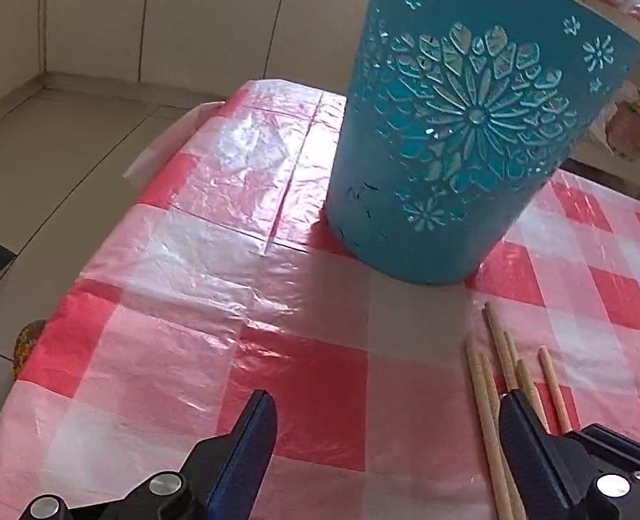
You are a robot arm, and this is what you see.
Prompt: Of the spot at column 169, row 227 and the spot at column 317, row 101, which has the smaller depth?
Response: The spot at column 169, row 227.

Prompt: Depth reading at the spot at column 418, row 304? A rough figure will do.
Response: 22 centimeters.

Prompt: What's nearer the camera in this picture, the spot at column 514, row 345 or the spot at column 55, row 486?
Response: The spot at column 55, row 486.

